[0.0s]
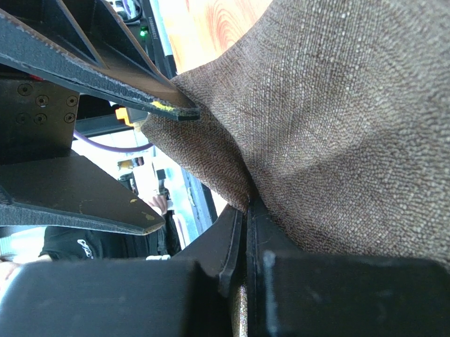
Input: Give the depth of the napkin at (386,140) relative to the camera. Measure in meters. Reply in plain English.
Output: The distance from the camera to the napkin at (386,140) is 0.073 m.
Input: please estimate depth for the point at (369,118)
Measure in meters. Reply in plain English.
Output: The image puts the point at (369,118) at a depth of 0.077 m.
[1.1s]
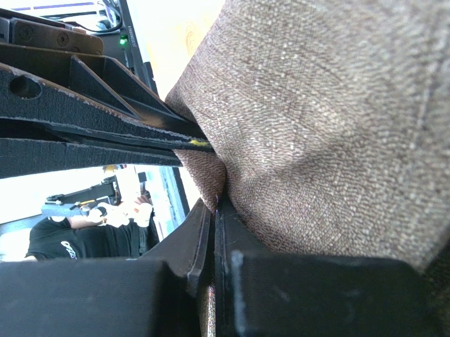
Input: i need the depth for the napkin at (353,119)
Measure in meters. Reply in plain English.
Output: The distance between the camera and the napkin at (353,119) comes out to 0.066 m.
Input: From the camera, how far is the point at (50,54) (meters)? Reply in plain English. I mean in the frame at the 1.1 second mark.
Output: Relative to the camera, the point at (50,54) sits at a depth of 0.131 m.
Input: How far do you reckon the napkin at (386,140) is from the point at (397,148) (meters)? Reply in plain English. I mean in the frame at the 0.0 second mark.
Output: distance from the napkin at (386,140) to the point at (397,148) is roughly 0.004 m
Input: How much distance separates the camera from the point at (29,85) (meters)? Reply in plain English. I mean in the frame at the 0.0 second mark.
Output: Seen from the camera, the point at (29,85) lies at a depth of 0.148 m.
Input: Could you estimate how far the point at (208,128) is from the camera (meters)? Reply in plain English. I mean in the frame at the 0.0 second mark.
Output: The camera is separated from the point at (208,128) by 0.133 m.
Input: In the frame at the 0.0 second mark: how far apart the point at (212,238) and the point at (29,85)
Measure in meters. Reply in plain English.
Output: The distance of the point at (212,238) from the point at (29,85) is about 0.122 m.
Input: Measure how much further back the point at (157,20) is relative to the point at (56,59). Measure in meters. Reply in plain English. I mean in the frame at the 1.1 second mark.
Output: The extra depth of the point at (157,20) over the point at (56,59) is 0.128 m.
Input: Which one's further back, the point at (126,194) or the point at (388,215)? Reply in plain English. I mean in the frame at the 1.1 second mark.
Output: Of the point at (126,194) and the point at (388,215), the more distant from the viewpoint is the point at (126,194).
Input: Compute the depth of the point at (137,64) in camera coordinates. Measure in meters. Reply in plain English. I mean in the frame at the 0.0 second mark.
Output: Relative to the camera, the point at (137,64) sits at a depth of 0.135 m.
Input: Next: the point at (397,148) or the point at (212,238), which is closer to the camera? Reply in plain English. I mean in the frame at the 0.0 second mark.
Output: Checking the point at (397,148) against the point at (212,238), the one with less depth is the point at (397,148).
